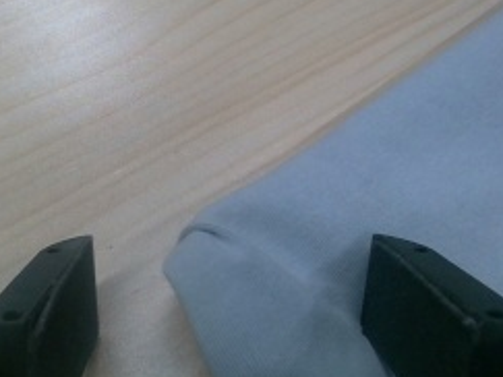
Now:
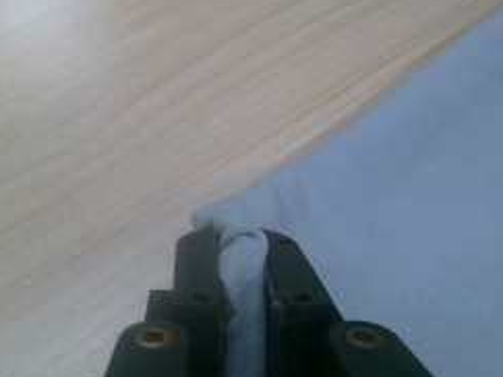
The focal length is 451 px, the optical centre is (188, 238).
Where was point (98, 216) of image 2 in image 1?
[146, 136]
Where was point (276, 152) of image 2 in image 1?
[360, 71]
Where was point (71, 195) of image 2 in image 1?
[114, 114]
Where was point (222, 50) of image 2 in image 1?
out of view
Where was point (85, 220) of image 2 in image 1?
[131, 140]
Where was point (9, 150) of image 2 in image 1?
[43, 65]
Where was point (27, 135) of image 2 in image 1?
[65, 51]
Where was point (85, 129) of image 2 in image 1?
[132, 45]
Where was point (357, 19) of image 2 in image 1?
out of view
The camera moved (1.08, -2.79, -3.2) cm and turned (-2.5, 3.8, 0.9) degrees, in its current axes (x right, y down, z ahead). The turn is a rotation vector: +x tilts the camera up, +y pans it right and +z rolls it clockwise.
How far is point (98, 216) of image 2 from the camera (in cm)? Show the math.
Match in image 1: (146, 136)
Lens distortion: small
With the camera's turn undone = (146, 136) rotated by (2.5, -3.8, -0.9) degrees = (113, 115)
Shift in y = 115 - 216 = -101 px
Pixels from centre = 115 - 238 = -123 px
Depth = (focal length * move down - pixels from centre * move ahead) / shift = (451 * (-2.79) - (-123) * (-3.2)) / (-101) = (-1258.29 - 393.6) / (-101) = -1651.89 / (-101) = 16.4 cm
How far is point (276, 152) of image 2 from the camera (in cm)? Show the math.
Match in image 1: (360, 71)
Lens distortion: small
With the camera's turn undone = (360, 71) rotated by (2.5, -3.8, -0.9) degrees = (326, 50)
Shift in y = 50 - 152 = -102 px
Pixels from centre = 50 - 238 = -188 px
Depth = (focal length * move down - pixels from centre * move ahead) / shift = (451 * (-2.79) - (-188) * (-3.2)) / (-102) = (-1258.29 - 601.6) / (-102) = -1859.89 / (-102) = 18.2 cm
